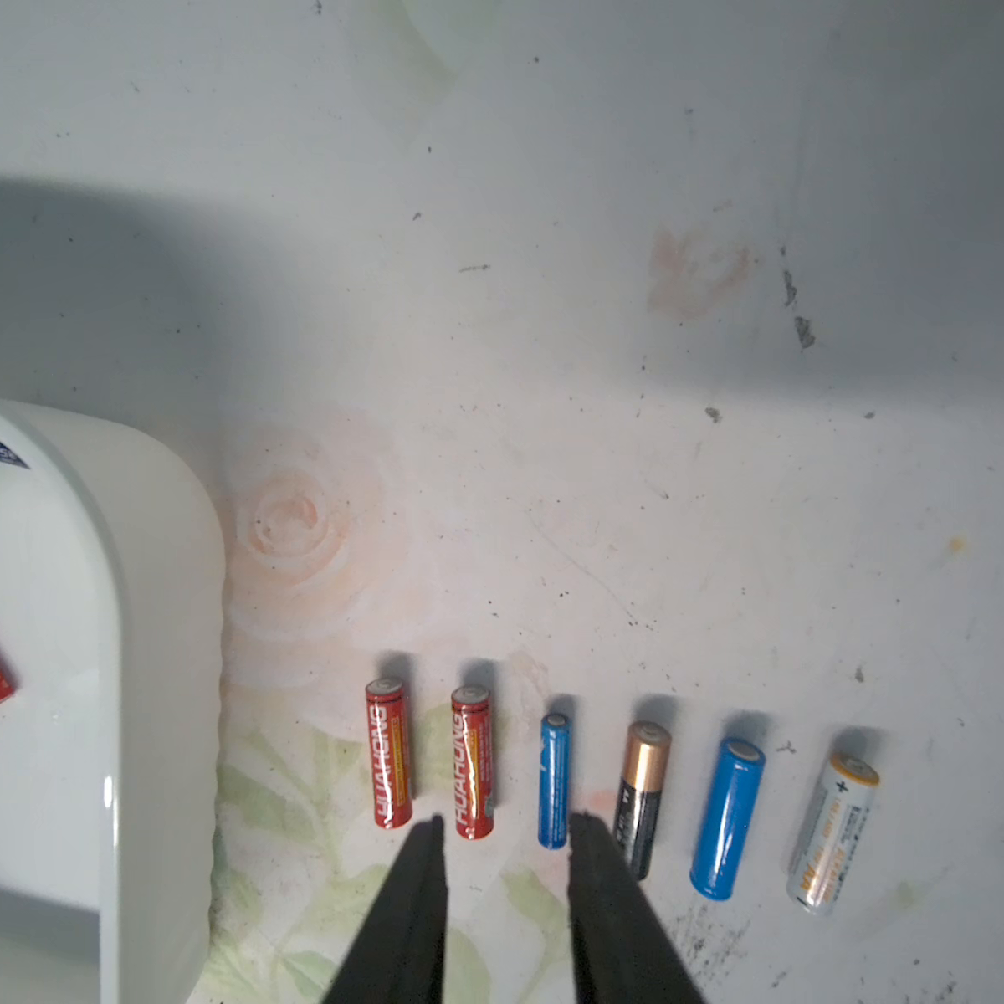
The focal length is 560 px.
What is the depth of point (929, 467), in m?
0.168
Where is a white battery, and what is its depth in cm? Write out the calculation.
Position in the image: (845, 796)
Edges: (806, 907), (856, 758)
Apparent span = √((856 − 806)² + (907 − 758)²) = 157 px
Real span ≈ 5.0 cm
Distance = focal length × real span ÷ apparent span = 560 × 5.0 ÷ 157 = 17.8 cm
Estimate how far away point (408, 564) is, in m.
0.193
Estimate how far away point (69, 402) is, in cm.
20.0
